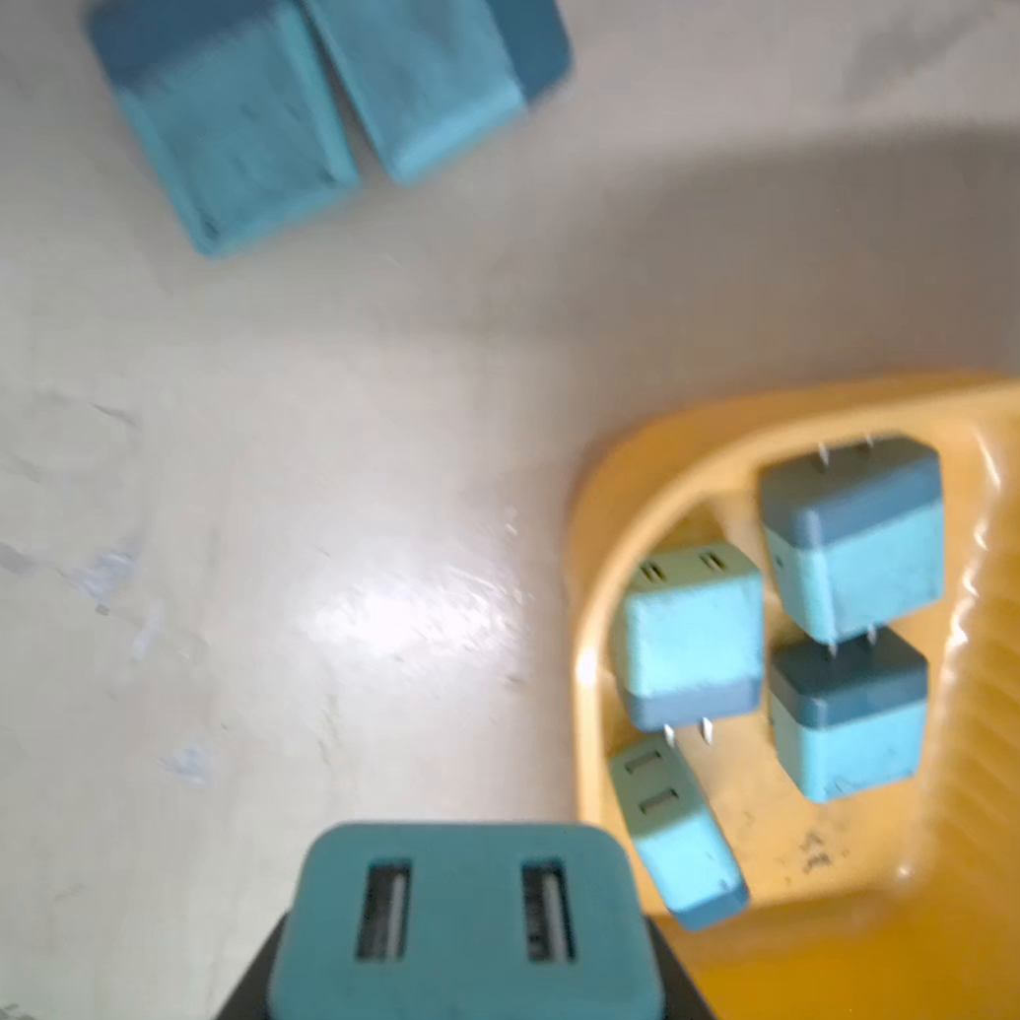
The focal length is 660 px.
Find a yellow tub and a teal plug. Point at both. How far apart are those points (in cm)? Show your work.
Yellow tub: pixel (902, 975), depth ≈ 26.8 cm
Teal plug: pixel (468, 983), depth ≈ 6.7 cm
Gap across the image ≈ 20.5 cm
Depth gap = 26.8 - 6.7 = 20.1 cm
Total distance = √(gap across the image² + depth gap²) = √(20.5² + 20.1²) = 28.7 cm
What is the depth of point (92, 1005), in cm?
27.5
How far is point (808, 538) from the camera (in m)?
0.184
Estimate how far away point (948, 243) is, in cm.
17.6
